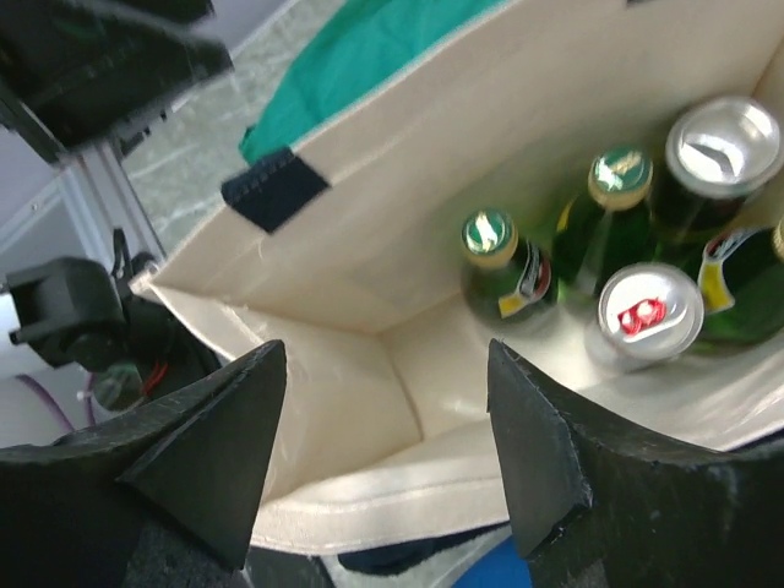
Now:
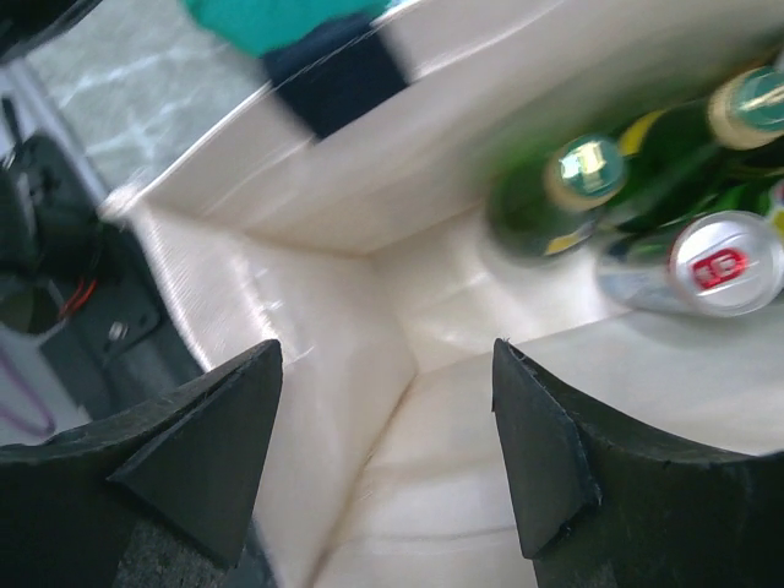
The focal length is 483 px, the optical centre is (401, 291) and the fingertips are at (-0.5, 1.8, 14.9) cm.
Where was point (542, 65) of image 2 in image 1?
[442, 163]
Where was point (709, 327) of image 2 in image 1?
[665, 379]
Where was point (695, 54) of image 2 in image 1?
[606, 144]
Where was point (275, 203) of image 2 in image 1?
[257, 281]
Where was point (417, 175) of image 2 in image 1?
[379, 258]
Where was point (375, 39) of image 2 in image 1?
[297, 162]
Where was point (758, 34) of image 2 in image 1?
[654, 121]
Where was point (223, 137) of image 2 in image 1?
[201, 232]
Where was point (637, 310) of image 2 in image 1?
[623, 374]
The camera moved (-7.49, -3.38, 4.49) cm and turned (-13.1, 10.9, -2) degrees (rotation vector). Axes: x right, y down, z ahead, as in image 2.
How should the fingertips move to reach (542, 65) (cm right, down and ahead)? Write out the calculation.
In image 1: (442, 163)
Lens distortion: small
Without the rotation = (442, 163) rotated by (13.1, -10.9, 2) degrees = (356, 34)
Disparity in x = 356 - 542 = -186 px
Pixels from centre = 356 - 401 = -45 px
Depth = (focal length * move right - pixels from centre * move ahead) / disparity = (483 * (-7.49) - (-45) * 4.49) / (-186) = (-3617.67 - (-202.05)) / (-186) = -3415.62 / (-186) = 18.4 cm
Right of the camera = (x - centre x) * depth / focal length = (542 - 401) * 18.4 / 483 = 5.4 cm
Down from the camera = (y - centre y) * depth / focal length = (65 - 291) * 18.4 / 483 = -8.6 cm
From the fingertips = (right, down, depth) - fingertips = (5.4, -8.6, 18.4) - (-0.5, 1.8, 14.9) = (5.9, -10.4, 3.5) cm
Would closing now pinch that exact spot? no
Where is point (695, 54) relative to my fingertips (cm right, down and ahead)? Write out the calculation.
In image 1: (606, 144)
Lens distortion: small
Without the rotation = (606, 144) rotated by (13.1, -10.9, 2) degrees = (526, 32)
Disparity in x = 526 - 695 = -169 px
Pixels from centre = 526 - 401 = 125 px
Depth = (focal length * move right - pixels from centre * move ahead) / disparity = (483 * (-7.49) - 125 * 4.49) / (-169) = (-3617.67 - 561.25) / (-169) = -4178.92 / (-169) = 24.7 cm
Right of the camera: about 15.3 cm
Down from the camera: about -12.3 cm
From the fingertips = (right, down, depth) - fingertips = (15.3, -12.3, 24.7) - (-0.5, 1.8, 14.9) = (15.8, -14.1, 9.8) cm
Would closing now pinch that exact spot? no
